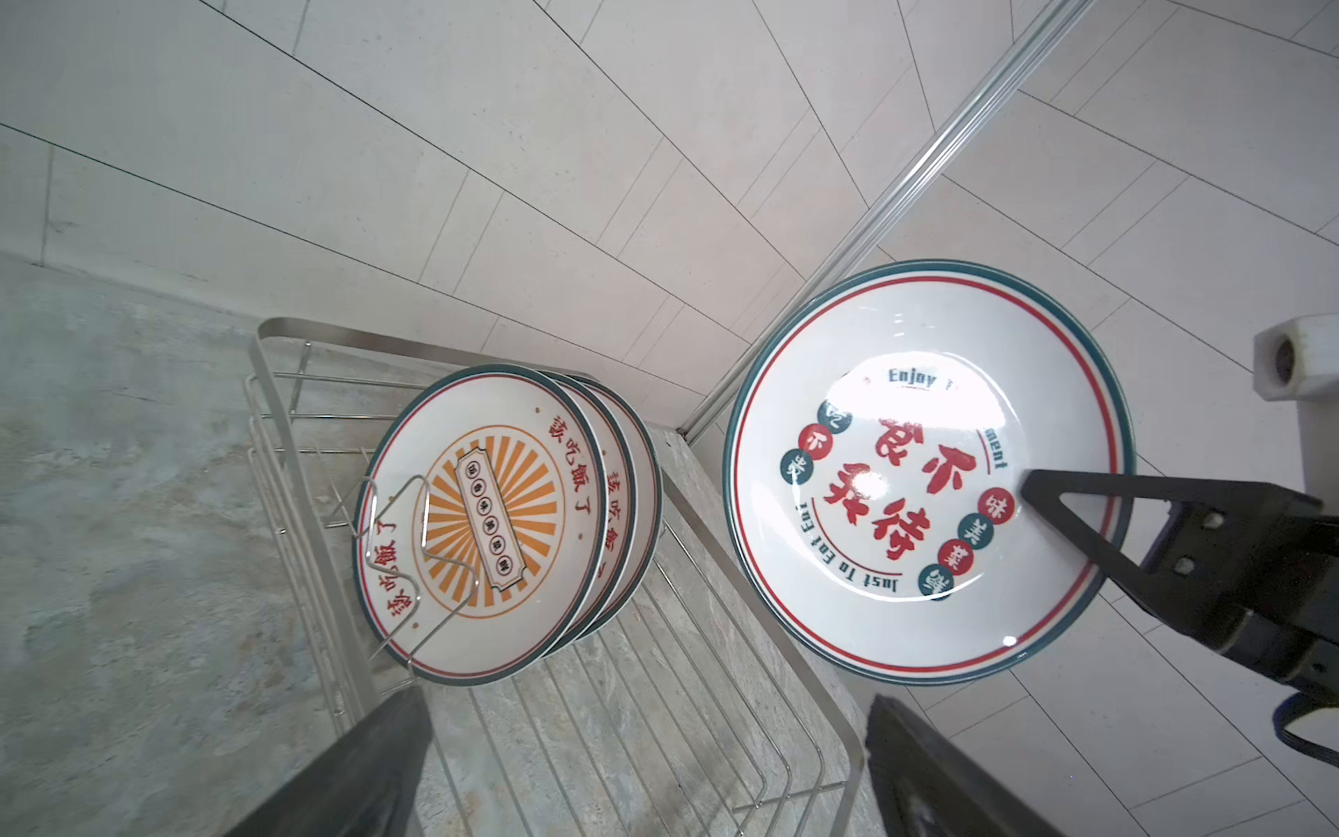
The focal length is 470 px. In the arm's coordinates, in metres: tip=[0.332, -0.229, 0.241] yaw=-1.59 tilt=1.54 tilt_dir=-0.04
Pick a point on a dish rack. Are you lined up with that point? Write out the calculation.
Dish rack: at (676, 727)
Going straight down, the gripper lands: below the picture
Error right in the picture: about 0.205 m
Error up in the picture: about 0.187 m
Picture right, in the arm's axes = (cos(yaw), sin(yaw)) = (cos(-1.59), sin(-1.59)) = (-0.019, -1.000)
Picture up, in the arm's axes = (-sin(yaw), cos(yaw)) = (1.000, -0.019)
Move = error right * picture right + error up * picture up = 0.205 * (-0.019, -1.000) + 0.187 * (1.000, -0.019) = (0.183, -0.209) m
Target = tip + move = (0.332, -0.229) + (0.183, -0.209) = (0.515, -0.438) m
Distance to move = sqrt(0.183^2 + (-0.209)^2) = 0.278 m
Lined up (within 0.02 m)? 0.278 >= 0.02, so no
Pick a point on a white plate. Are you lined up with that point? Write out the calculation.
White plate: at (932, 381)
Going straight down, the gripper lands: below the picture
Error right in the picture: about 0.127 m
Error up in the picture: about 0.174 m
Picture right, in the arm's axes = (cos(yaw), sin(yaw)) = (cos(-1.59), sin(-1.59)) = (-0.019, -1.000)
Picture up, in the arm's axes = (-sin(yaw), cos(yaw)) = (1.000, -0.019)
Move = error right * picture right + error up * picture up = 0.127 * (-0.019, -1.000) + 0.174 * (1.000, -0.019) = (0.172, -0.130) m
Target = tip + move = (0.332, -0.229) + (0.172, -0.130) = (0.504, -0.359) m
Distance to move = sqrt(0.172^2 + (-0.130)^2) = 0.216 m
Lined up (within 0.02 m)? 0.216 >= 0.02, so no
